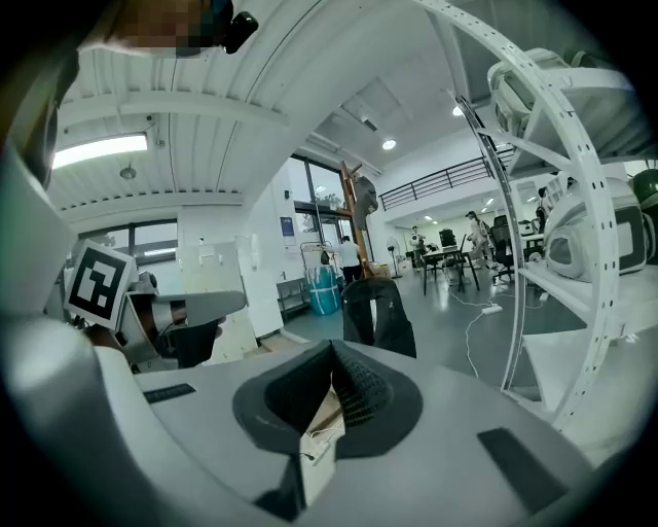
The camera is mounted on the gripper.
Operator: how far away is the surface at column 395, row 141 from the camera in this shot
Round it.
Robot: 15 feet
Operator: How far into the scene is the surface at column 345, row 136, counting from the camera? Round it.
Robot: 14 feet
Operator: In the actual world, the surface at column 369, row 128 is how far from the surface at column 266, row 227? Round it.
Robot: 14 feet
